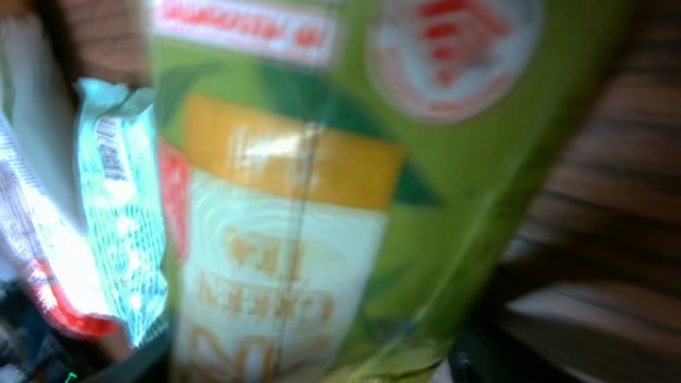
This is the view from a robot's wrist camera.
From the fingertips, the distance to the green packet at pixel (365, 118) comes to 2.4 inches.
